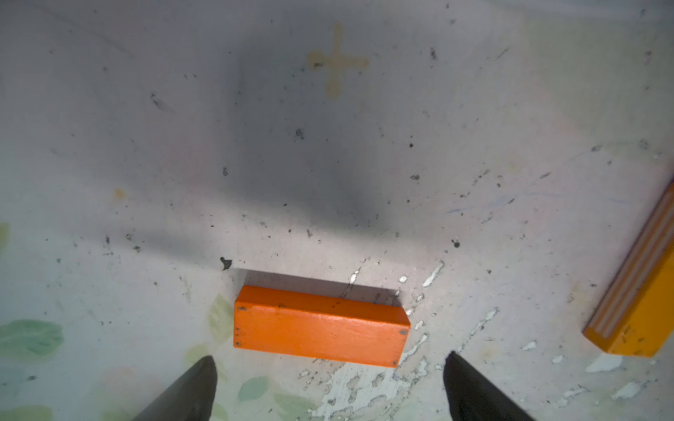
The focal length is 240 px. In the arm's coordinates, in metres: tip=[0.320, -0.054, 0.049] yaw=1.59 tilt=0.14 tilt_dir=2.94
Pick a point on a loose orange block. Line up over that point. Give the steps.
Loose orange block: pixel (321, 326)
Going straight down, the gripper lands at: (328, 315)
Gap right in the picture ~ -0.003 m
Gap up in the picture ~ -0.006 m
Picture right, in the arm's axes = (cos(yaw), sin(yaw)) = (cos(1.59), sin(1.59)) = (-0.019, 1.000)
Picture up, in the arm's axes = (-sin(yaw), cos(yaw)) = (-1.000, -0.019)
Move = gap right * picture right + gap up * picture up = -0.003 * (-0.019, 1.000) + (-0.006) * (-1.000, -0.019) = (0.006, -0.003) m
Goal = tip + move = (0.320, -0.054) + (0.006, -0.003) = (0.326, -0.057) m
Length of the move = sqrt(0.006**2 + (-0.003)**2) = 0.007 m
Already lined up (within 0.02 m)? 0.007 < 0.02, so yes
